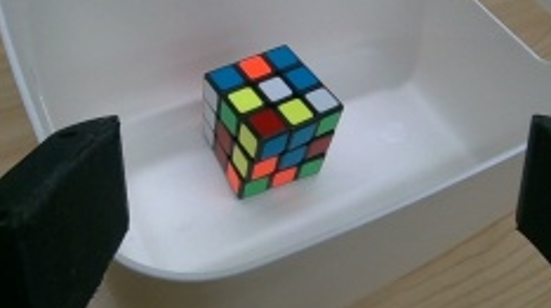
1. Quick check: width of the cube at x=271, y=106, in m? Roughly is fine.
0.08m
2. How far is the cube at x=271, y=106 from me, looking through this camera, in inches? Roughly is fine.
11in
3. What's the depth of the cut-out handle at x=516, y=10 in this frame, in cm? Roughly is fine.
46cm
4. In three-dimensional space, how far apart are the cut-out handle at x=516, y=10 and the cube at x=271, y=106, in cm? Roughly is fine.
31cm
